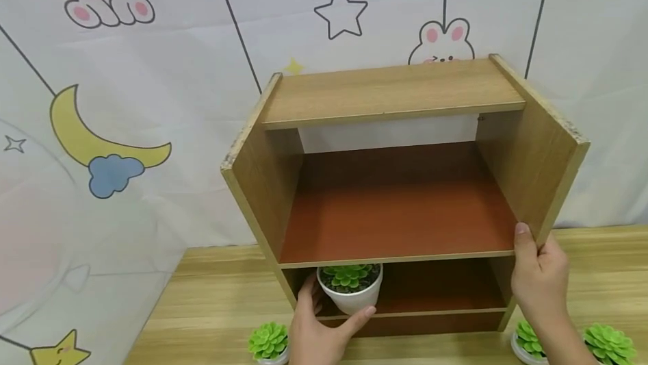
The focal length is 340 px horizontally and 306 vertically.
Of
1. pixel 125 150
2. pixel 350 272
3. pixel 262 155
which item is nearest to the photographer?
pixel 262 155

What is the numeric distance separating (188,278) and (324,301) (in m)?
0.345

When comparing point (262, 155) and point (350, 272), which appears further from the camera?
point (350, 272)

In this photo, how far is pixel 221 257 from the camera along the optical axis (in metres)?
0.753

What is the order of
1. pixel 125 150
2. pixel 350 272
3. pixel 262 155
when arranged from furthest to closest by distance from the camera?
1. pixel 125 150
2. pixel 350 272
3. pixel 262 155

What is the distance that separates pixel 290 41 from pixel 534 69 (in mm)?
346

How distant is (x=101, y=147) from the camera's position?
0.597m

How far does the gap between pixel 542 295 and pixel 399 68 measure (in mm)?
371

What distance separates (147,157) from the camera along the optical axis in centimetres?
63.2

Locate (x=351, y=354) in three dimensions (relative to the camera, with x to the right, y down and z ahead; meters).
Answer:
(0.045, 0.306, 0.524)

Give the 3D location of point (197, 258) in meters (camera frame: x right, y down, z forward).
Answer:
(-0.270, 0.184, 0.756)

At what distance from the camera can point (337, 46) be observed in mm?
479

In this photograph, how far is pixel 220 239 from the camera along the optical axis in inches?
30.75

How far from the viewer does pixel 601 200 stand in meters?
0.583

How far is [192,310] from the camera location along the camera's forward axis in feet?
2.107

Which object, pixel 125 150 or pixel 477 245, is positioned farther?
pixel 125 150

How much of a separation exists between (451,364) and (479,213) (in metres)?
0.265

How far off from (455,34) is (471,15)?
0.030 meters

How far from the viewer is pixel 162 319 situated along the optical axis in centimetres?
64.0

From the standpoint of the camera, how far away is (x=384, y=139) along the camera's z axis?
562 millimetres

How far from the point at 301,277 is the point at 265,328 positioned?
5.07 inches

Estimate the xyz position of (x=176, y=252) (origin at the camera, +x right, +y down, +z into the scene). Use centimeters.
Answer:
(-31.2, 16.9, 75.5)
